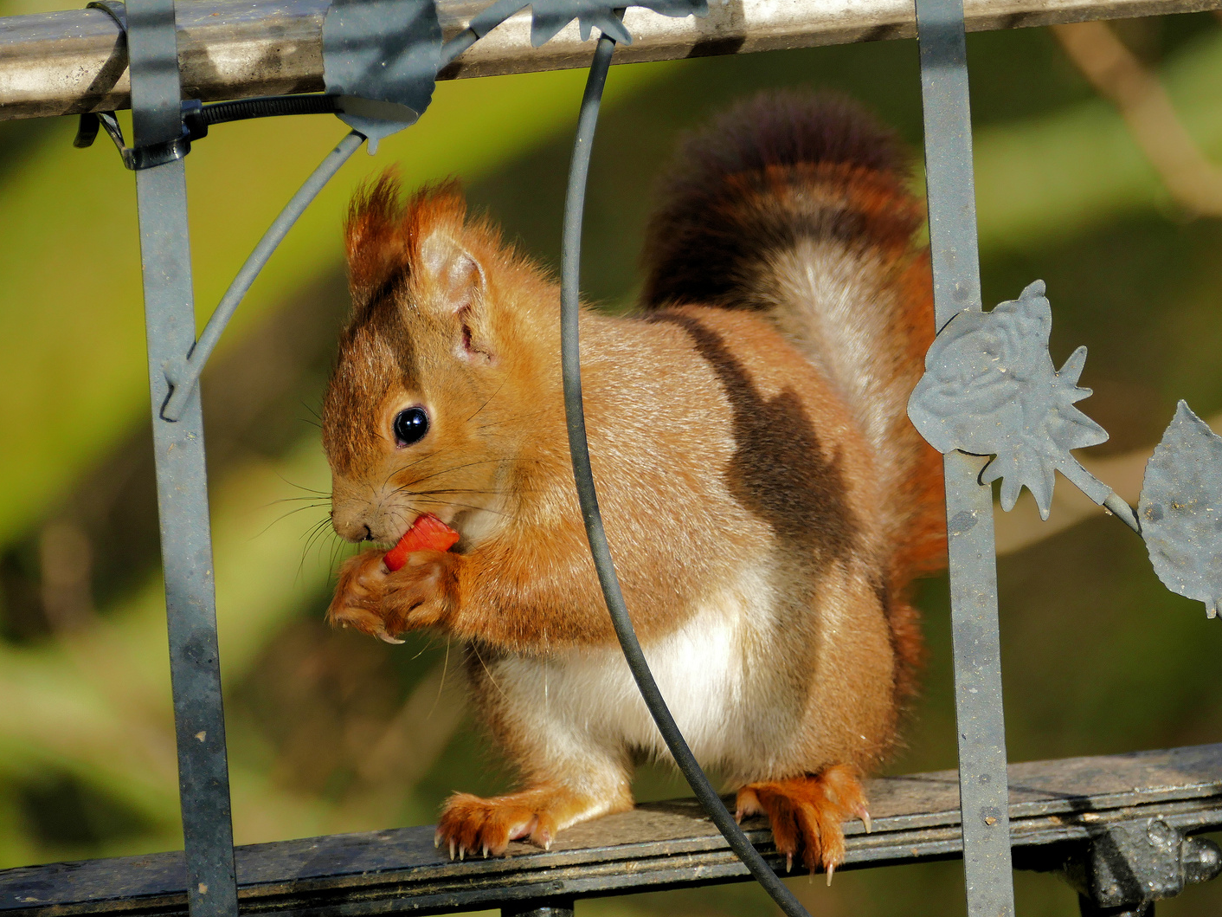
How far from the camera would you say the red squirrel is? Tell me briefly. The red squirrel has a depth from the camera of 23.0 in.
